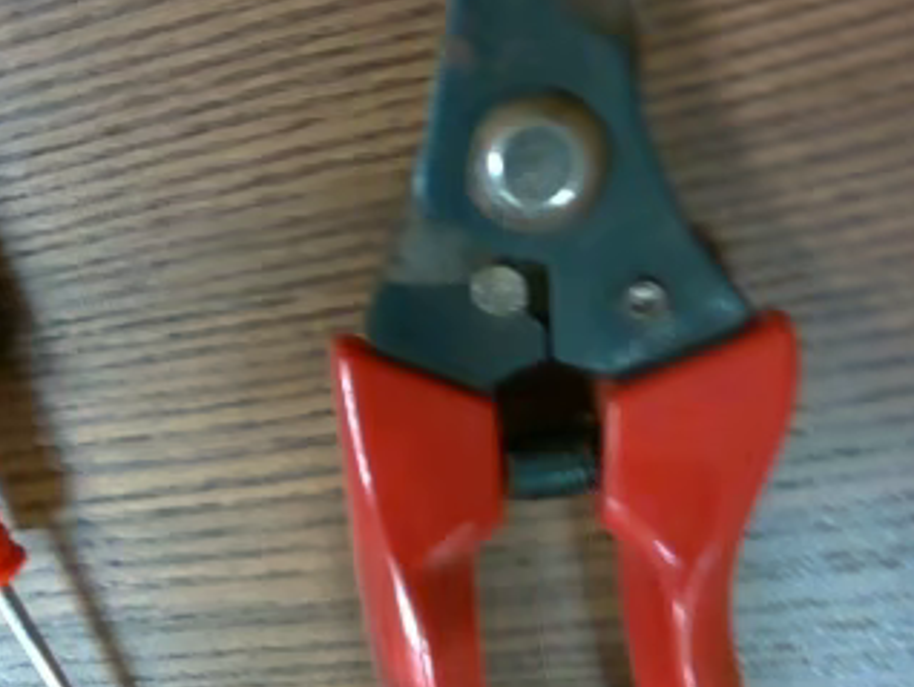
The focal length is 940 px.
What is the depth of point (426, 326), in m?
0.10
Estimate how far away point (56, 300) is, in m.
0.12
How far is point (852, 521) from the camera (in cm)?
12.0
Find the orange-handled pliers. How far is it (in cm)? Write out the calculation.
Location: (567, 363)
Edges: (346, 458), (771, 458)
Apparent size = 771 − 346 = 425 px
Physical size ≈ 4.6 cm
Depth = focal length × physical size / apparent size = 940 × 4.6 / 425 = 10.2 cm
